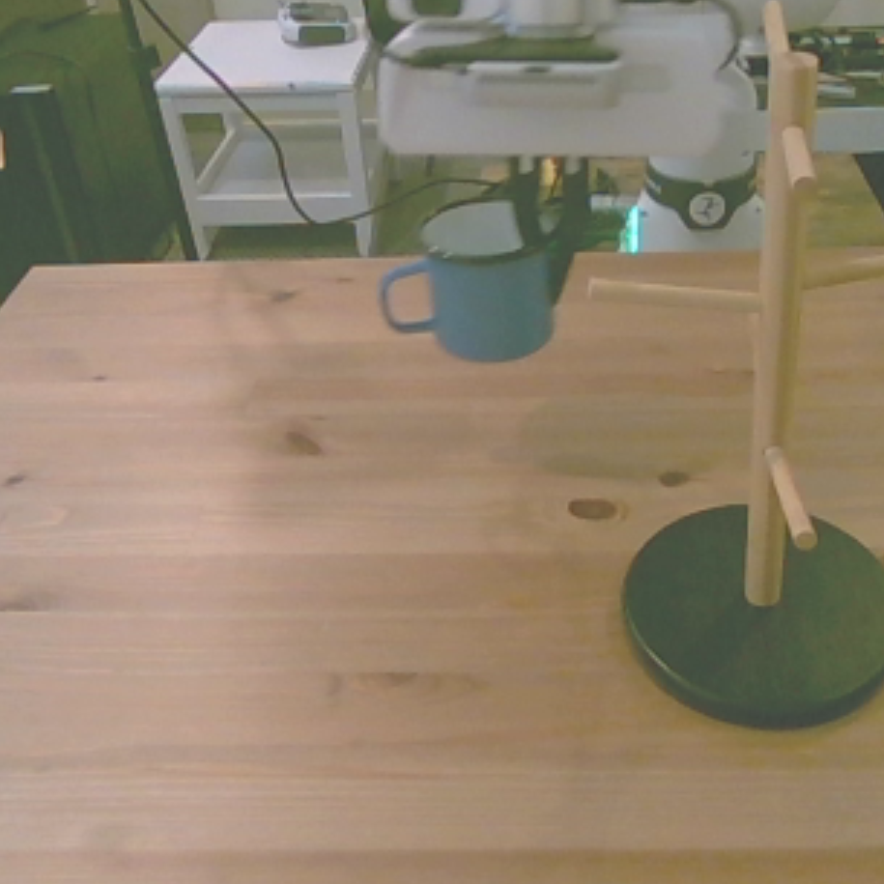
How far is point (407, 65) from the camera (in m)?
0.644
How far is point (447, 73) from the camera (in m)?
0.649
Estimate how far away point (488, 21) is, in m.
0.612
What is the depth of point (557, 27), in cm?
60.6
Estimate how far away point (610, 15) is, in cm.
61.9
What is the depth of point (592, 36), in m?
0.630
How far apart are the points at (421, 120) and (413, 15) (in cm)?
6.4
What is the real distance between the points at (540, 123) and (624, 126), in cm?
4.9
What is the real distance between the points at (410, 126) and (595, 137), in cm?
11.0
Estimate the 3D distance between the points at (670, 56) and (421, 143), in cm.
15.5
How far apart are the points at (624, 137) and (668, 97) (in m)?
0.034
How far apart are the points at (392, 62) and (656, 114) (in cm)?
15.4
